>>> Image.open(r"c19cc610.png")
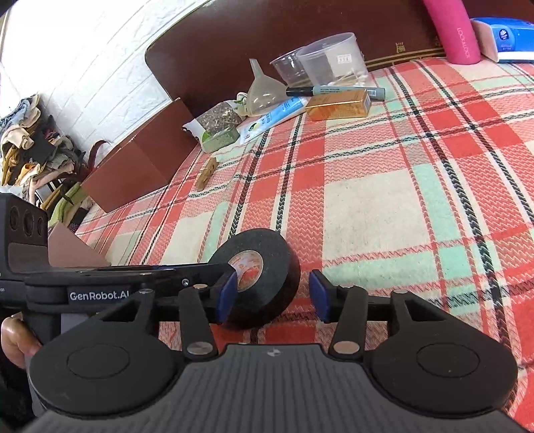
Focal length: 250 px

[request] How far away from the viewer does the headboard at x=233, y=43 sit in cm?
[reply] 37.6
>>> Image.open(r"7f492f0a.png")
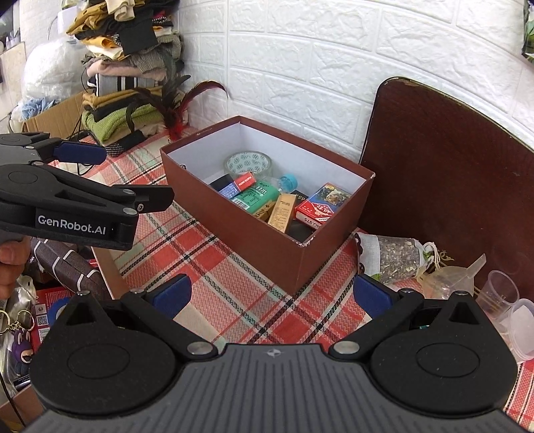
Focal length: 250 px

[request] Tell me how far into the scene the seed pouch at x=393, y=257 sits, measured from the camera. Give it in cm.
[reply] 30.7
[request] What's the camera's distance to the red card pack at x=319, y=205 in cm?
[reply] 34.7
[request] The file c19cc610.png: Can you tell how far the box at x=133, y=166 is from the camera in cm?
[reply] 40.3
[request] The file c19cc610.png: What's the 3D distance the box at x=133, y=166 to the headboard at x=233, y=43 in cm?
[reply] 29.3
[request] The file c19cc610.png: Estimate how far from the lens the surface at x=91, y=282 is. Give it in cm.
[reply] 10.2
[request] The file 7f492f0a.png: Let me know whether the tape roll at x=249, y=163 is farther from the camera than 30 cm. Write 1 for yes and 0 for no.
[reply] 1
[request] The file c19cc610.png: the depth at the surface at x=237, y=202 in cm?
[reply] 27.3
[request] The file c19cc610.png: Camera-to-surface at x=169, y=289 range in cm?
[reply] 12.7
